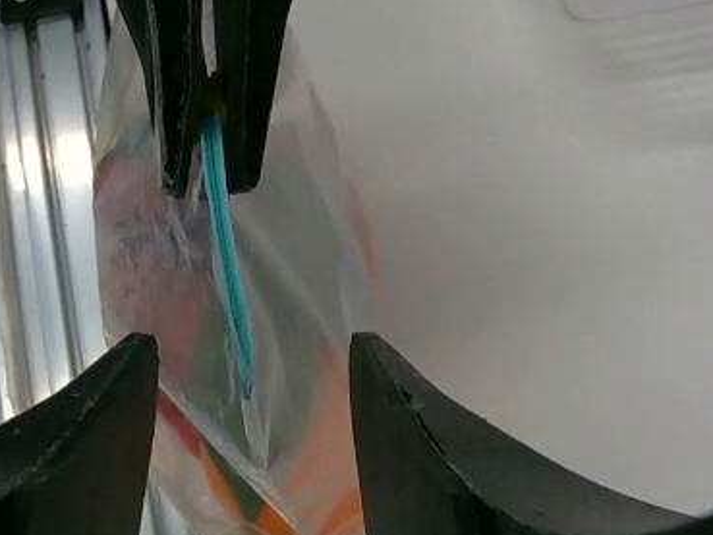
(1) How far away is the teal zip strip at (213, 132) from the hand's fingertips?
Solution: 4.3 centimeters.
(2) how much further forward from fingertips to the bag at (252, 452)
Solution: 0.8 centimeters.
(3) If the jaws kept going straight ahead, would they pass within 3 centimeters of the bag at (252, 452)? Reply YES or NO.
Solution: NO.
